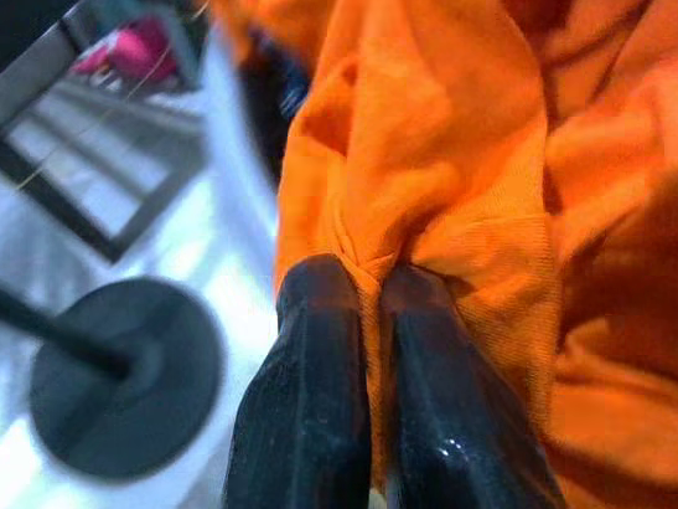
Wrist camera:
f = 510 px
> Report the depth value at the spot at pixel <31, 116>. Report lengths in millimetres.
Roughly 1013 mm.
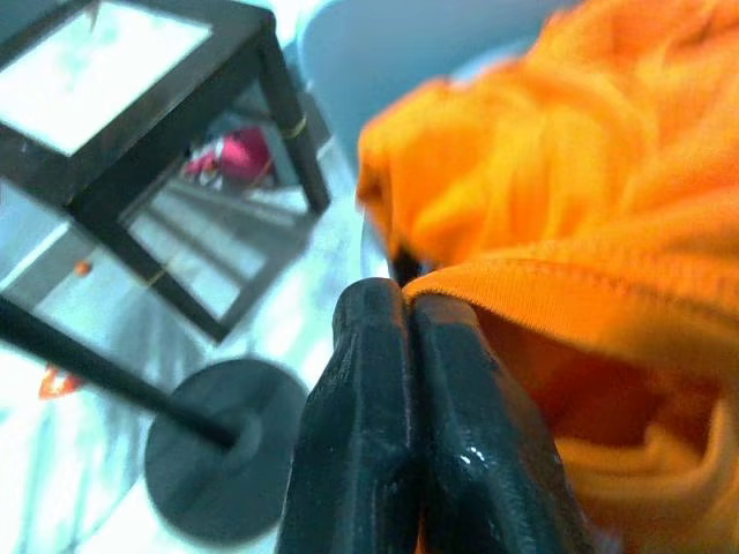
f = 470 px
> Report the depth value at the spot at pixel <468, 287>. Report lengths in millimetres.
Roughly 87 mm.
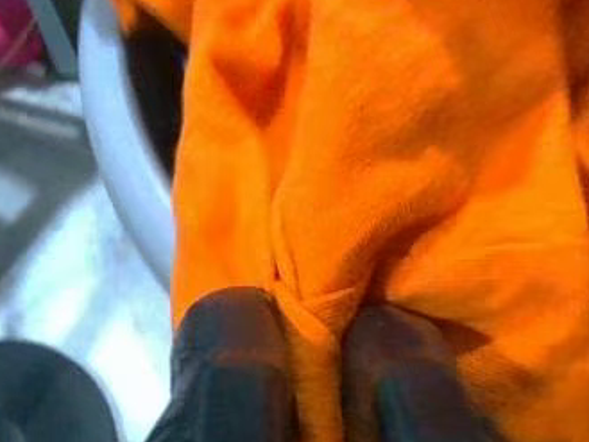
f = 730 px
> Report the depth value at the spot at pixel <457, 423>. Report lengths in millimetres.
Roughly 66 mm.
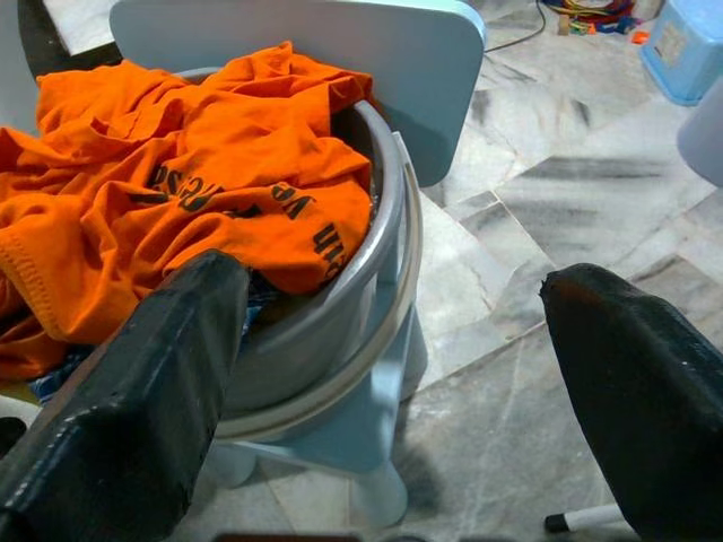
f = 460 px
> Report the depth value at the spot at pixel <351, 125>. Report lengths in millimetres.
Roughly 398 mm.
